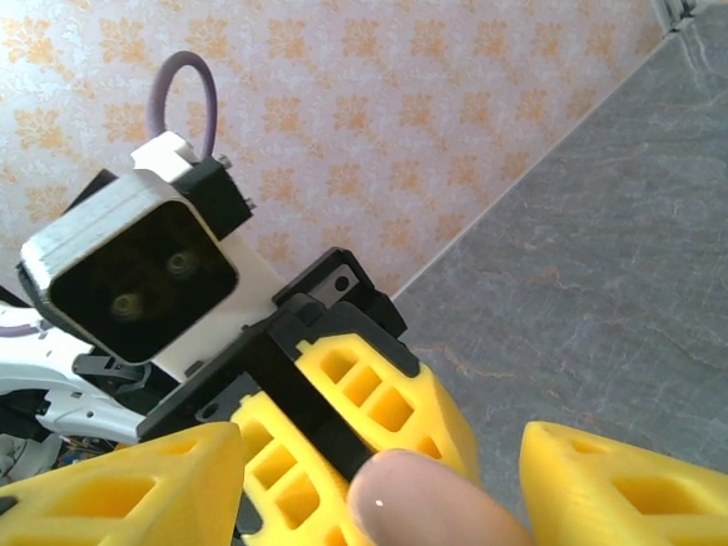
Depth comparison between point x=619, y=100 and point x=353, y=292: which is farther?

point x=619, y=100

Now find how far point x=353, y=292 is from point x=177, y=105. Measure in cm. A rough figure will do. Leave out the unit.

51

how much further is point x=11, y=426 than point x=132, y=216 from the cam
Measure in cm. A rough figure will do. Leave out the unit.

31

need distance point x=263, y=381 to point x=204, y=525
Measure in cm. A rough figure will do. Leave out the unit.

9

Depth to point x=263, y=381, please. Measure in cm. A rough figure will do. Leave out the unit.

17

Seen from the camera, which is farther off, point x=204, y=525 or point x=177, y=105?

point x=177, y=105

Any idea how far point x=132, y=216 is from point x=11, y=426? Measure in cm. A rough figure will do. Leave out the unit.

42

